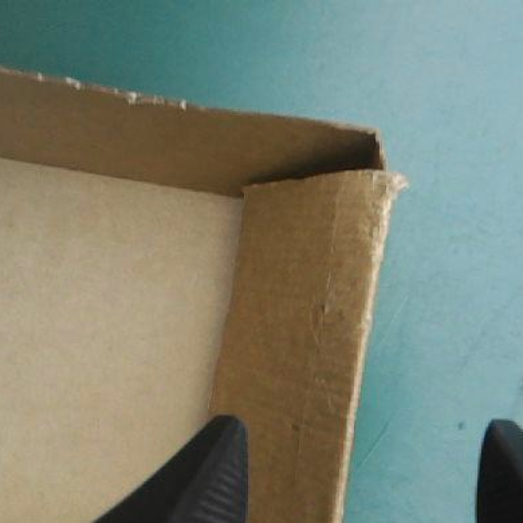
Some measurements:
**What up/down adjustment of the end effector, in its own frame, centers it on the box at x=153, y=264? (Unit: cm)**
Down: 2.7 cm.

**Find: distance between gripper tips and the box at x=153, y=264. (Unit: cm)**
22.0 cm.

